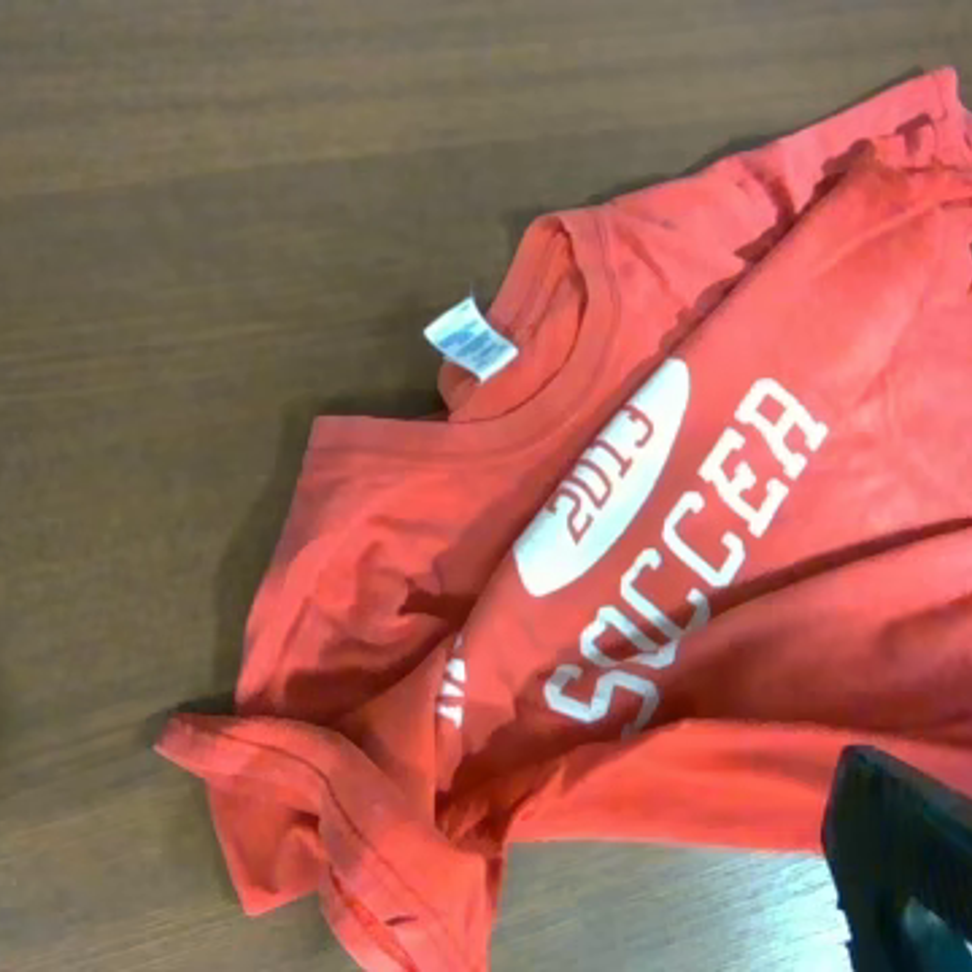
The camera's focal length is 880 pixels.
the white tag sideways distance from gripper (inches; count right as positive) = 1.0
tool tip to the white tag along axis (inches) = 13.3
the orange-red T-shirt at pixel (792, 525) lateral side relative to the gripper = right
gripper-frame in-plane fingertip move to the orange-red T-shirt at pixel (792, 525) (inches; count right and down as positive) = 7.9, 5.7
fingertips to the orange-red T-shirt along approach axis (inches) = 13.0
